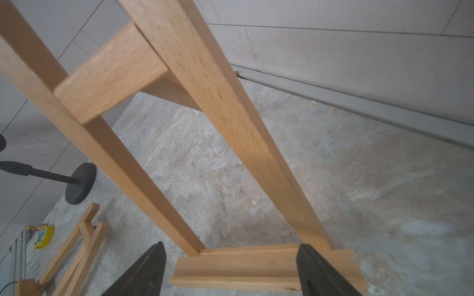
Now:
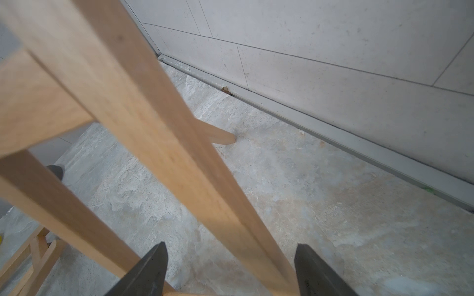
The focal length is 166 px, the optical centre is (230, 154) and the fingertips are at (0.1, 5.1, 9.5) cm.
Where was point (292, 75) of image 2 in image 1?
[301, 48]
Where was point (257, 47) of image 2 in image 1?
[265, 26]
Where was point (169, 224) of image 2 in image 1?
[196, 200]
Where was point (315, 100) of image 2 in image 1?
[325, 70]
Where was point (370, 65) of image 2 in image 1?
[378, 24]
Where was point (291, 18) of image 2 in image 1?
out of view
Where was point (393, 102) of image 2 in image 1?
[403, 58]
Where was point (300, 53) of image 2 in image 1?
[307, 24]
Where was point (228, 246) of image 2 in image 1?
[259, 180]
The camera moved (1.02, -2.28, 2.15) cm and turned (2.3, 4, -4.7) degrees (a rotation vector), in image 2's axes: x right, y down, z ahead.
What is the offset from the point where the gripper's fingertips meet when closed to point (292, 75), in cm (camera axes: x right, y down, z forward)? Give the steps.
Match in image 1: (301, 48)
Lens distortion: small, but non-square pixels can throw off triangulation
Depth by eye ≈ 23.6 cm
Right of the camera ≈ 8.8 cm
Down from the camera ≈ -10.5 cm
From the fingertips = (right, down, depth) − fingertips = (8.8, -10.5, 23.6) − (0.1, 5.1, 9.5) = (8.7, -15.6, 14.1) cm
Would closing now pinch that exact spot? no
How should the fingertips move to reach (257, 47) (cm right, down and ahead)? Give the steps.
Match in image 1: (265, 26)
Lens distortion: small
Without the rotation = (265, 26) rotated by (-2.3, -4, 4.7) degrees = (262, 41)
Shift in y = 41 − 47 = -6 px, too small to triangulate
Depth by eye ≈ 24.4 cm
Right of the camera ≈ 3.9 cm
Down from the camera ≈ -14.7 cm
From the fingertips = (right, down, depth) − fingertips = (3.9, -14.7, 24.4) − (0.1, 5.1, 9.5) = (3.8, -19.8, 14.9) cm
Would closing now pinch that exact spot? no
